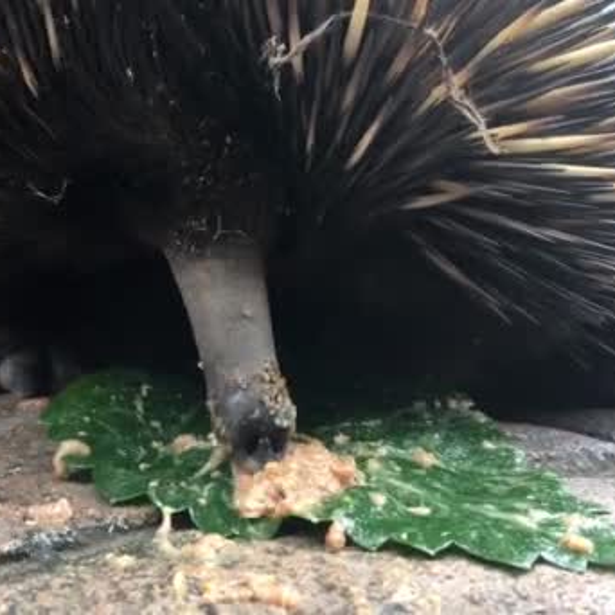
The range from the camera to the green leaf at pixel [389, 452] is 479 millimetres.
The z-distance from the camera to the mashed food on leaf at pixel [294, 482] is 442 millimetres.
